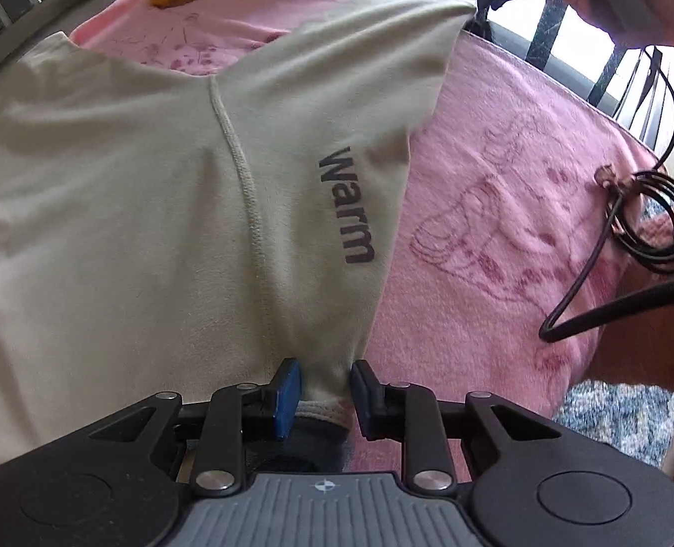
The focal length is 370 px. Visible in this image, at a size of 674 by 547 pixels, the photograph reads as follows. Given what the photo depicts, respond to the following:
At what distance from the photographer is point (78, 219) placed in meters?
0.199

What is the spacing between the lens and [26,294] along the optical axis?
180 mm

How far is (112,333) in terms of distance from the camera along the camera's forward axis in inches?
6.71

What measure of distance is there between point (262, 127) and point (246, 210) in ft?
0.223

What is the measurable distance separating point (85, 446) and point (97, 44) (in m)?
0.454

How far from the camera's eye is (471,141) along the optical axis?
21.5 cm

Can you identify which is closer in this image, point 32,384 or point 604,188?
point 32,384

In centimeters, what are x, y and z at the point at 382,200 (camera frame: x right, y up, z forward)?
(2.4, 3.8, 19.2)

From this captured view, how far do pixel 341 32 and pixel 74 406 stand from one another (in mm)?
323

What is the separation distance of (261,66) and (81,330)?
0.219 meters

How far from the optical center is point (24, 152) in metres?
0.234

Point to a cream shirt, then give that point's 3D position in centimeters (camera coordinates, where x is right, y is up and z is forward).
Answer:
(133, 191), at (-12.7, 5.2, 20.5)

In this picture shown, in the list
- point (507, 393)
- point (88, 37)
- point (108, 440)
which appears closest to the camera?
point (108, 440)

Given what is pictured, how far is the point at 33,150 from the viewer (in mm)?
233

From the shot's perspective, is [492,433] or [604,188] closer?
[492,433]

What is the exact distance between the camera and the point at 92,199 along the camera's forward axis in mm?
204

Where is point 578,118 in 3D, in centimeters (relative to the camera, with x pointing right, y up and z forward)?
(18.8, 12.2, 22.6)

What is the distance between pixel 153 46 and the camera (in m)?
0.283

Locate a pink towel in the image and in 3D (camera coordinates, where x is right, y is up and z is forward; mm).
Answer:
(488, 210), at (84, 35, 193)
